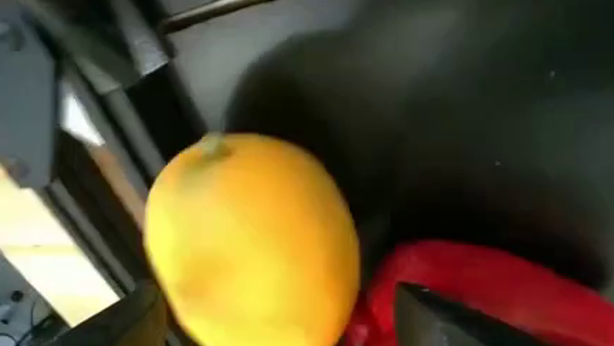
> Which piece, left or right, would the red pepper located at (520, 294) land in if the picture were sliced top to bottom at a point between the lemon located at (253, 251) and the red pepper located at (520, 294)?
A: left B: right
B
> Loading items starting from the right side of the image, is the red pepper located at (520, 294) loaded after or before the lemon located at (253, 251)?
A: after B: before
B
